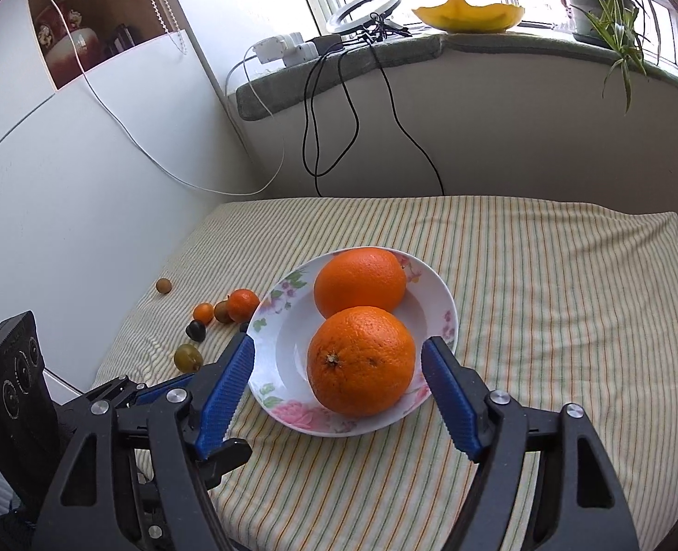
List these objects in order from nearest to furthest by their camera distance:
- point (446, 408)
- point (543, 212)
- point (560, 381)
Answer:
1. point (446, 408)
2. point (560, 381)
3. point (543, 212)

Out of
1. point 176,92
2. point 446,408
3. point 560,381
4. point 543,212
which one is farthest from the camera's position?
point 176,92

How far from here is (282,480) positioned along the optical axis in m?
0.177

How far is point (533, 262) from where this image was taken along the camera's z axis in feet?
0.770

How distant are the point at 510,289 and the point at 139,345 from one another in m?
0.467

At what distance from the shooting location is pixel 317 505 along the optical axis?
157 mm

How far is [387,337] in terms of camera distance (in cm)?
16.4

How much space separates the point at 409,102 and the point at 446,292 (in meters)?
0.330

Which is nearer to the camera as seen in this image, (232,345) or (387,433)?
(232,345)

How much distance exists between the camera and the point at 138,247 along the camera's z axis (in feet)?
1.346

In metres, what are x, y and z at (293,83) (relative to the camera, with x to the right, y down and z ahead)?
(-0.080, -0.344, 0.425)

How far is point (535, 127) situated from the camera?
0.318 m

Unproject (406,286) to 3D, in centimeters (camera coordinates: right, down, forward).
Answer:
(6.0, 1.0, 24.6)

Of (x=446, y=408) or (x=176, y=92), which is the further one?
(x=176, y=92)

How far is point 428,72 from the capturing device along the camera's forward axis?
33.0cm

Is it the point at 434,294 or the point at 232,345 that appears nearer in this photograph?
the point at 232,345

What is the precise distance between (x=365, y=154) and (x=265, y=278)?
0.296 meters

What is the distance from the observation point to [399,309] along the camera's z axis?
0.795 ft

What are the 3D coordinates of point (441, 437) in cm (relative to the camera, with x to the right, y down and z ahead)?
(7.3, 11.5, 16.8)

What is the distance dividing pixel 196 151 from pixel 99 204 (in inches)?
9.09

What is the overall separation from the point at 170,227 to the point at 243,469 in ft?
1.456

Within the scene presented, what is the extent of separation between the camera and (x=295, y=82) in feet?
1.381

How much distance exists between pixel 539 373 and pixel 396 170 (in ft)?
1.375
